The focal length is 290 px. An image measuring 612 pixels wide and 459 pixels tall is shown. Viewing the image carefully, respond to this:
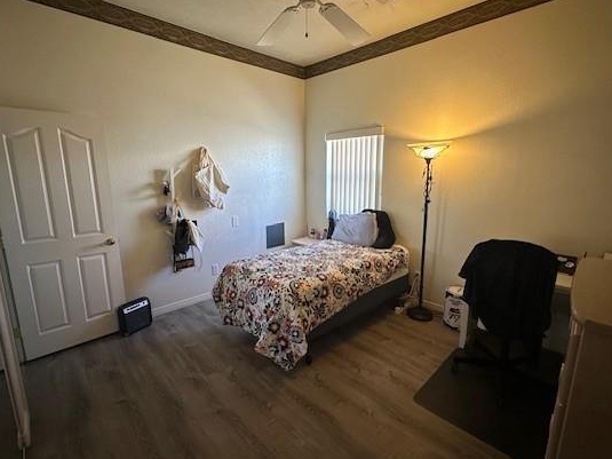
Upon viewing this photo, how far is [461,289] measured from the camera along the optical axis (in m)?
2.97

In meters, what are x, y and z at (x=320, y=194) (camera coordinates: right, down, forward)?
(0.22, -0.54, 4.47)

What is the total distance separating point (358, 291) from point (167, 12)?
329 centimetres

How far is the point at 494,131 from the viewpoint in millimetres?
2792

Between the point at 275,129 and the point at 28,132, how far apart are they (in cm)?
262

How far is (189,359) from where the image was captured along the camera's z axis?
255 centimetres

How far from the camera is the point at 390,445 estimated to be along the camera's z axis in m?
1.76

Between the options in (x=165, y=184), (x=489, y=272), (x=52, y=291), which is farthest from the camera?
(x=165, y=184)

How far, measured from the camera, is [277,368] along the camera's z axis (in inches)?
95.9

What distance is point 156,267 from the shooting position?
323cm

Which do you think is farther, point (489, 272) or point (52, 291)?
point (52, 291)

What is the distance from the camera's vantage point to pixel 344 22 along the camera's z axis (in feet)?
6.72

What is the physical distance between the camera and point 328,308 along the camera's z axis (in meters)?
2.57

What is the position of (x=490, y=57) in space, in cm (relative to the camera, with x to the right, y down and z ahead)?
(171, -160, 272)

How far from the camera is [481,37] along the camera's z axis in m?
2.74

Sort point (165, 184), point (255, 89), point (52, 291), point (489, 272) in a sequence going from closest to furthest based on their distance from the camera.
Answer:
point (489, 272) < point (52, 291) < point (165, 184) < point (255, 89)

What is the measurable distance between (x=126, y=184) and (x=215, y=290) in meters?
1.39

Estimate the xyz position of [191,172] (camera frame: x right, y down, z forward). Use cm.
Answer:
(-134, -67, 338)

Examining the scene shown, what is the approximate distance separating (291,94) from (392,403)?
3936 millimetres

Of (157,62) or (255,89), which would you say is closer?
(157,62)

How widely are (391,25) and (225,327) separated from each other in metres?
3.65

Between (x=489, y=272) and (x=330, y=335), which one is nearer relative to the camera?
(x=489, y=272)

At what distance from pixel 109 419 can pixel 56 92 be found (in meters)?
2.64
